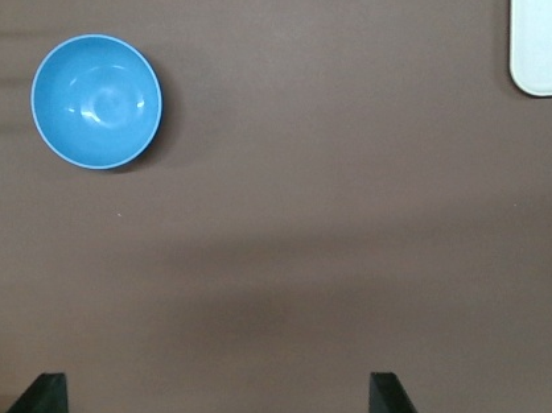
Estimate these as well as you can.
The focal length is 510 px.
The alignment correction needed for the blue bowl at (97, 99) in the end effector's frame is 6 inches left and 5 inches up.
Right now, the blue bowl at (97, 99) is 18 inches from the gripper tips.
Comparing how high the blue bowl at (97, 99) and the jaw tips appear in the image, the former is higher.
